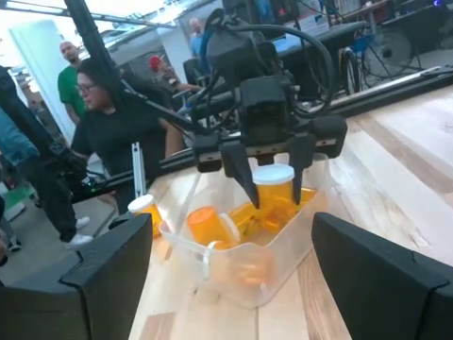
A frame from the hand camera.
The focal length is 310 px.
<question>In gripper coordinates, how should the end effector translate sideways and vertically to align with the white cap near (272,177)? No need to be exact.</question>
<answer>Right: 6 cm, then down: 6 cm.</answer>
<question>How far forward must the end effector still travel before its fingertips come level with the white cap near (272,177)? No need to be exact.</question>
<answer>21 cm.</answer>
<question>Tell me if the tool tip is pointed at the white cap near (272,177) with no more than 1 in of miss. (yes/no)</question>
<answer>No.</answer>
